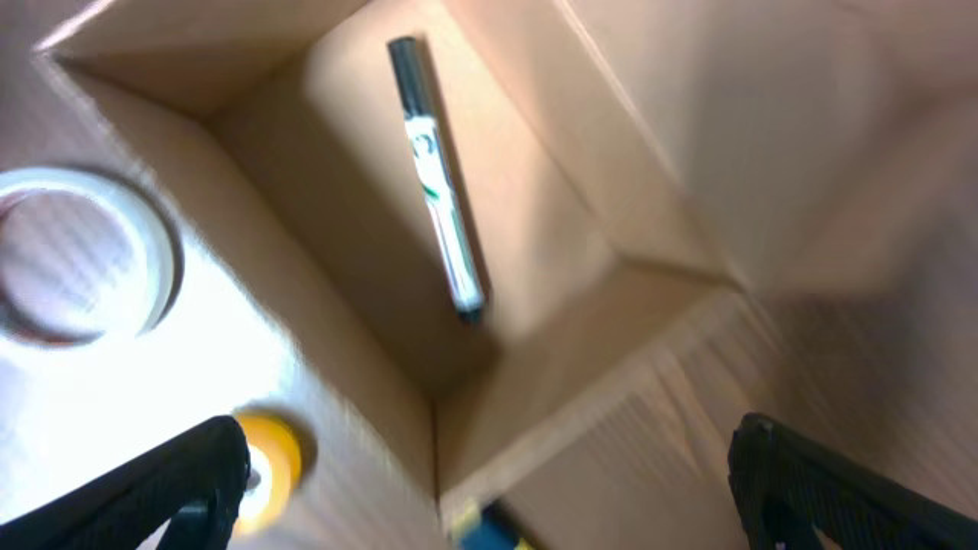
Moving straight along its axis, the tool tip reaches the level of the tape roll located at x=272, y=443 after 0.12 m.
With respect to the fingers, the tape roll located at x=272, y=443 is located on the left.
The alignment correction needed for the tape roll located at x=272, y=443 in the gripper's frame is 0.11 m to the left and 0.11 m down.
